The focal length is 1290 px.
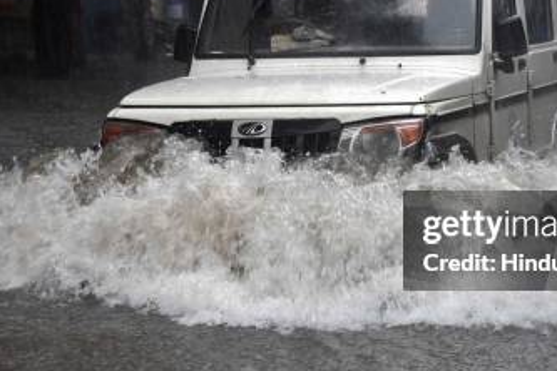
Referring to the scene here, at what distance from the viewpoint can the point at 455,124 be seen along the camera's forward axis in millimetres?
6620

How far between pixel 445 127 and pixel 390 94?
37cm

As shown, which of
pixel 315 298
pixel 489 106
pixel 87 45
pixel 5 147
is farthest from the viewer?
pixel 87 45

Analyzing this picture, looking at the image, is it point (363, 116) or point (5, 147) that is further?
point (5, 147)

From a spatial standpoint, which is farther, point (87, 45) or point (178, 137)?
point (87, 45)

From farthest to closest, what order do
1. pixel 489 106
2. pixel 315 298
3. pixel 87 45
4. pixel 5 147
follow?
pixel 87 45 > pixel 5 147 > pixel 489 106 > pixel 315 298

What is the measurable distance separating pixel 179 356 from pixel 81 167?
2047 mm

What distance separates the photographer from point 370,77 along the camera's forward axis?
6.77 m

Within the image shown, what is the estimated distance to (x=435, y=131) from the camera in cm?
635

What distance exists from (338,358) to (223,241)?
1.25 m

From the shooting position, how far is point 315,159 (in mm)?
6240

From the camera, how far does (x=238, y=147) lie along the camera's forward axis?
6.41m

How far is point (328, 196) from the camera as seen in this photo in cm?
616

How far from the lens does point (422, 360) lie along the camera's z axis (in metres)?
5.24

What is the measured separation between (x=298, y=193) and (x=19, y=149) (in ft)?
27.1

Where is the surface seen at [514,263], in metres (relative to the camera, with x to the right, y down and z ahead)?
(1.13, 0.37, 6.16)

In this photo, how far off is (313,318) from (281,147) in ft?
3.08

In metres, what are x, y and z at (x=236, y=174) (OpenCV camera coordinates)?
(-0.20, -0.05, 6.32)

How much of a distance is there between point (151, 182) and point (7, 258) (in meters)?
0.97

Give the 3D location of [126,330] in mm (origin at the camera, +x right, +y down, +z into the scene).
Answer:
(-677, 643, 5793)

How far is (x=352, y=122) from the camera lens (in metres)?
6.23

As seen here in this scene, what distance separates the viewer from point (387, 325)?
577cm

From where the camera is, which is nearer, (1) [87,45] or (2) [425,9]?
(2) [425,9]
